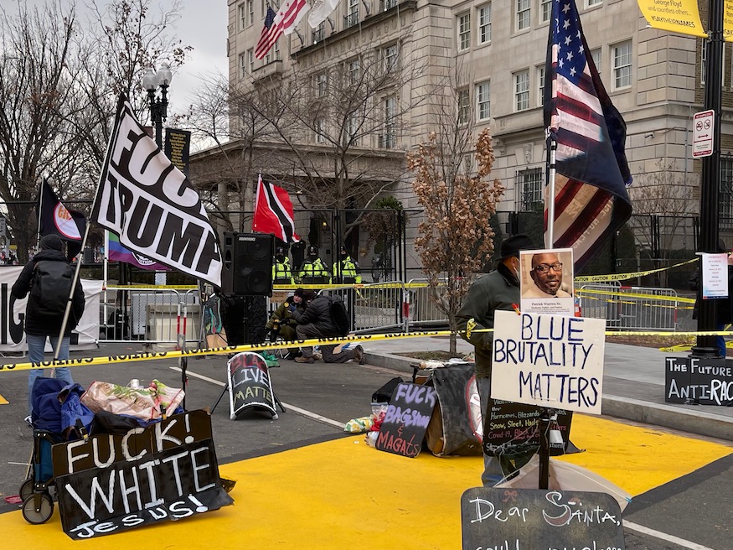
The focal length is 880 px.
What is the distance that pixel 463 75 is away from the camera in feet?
123

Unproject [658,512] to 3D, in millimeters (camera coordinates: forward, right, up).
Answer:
(6573, 2177, -1774)

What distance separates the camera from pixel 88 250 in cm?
2230

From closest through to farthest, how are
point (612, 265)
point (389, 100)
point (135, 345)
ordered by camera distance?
1. point (135, 345)
2. point (612, 265)
3. point (389, 100)

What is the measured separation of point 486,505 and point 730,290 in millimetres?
9370

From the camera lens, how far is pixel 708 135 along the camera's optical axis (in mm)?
12134

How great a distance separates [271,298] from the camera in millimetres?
18884

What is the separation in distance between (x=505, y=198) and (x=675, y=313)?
16.1 meters

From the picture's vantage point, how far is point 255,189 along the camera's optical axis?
32.5m

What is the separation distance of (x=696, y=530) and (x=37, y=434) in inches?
186

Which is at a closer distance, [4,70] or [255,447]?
[255,447]

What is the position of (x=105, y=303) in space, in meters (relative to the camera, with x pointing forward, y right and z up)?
(17.53, -5.28, -0.59)

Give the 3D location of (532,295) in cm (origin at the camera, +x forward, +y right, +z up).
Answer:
(445, 83, -11)

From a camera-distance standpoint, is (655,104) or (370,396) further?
(655,104)

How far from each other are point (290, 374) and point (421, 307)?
307 inches

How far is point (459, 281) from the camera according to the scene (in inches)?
627

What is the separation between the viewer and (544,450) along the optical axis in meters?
4.40

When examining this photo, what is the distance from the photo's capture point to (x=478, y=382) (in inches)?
315

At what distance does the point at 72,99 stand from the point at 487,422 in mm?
24226

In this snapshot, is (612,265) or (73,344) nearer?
(73,344)

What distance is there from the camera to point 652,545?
5772 mm

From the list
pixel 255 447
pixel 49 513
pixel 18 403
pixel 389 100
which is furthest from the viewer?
pixel 389 100

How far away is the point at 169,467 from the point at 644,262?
20.1 m
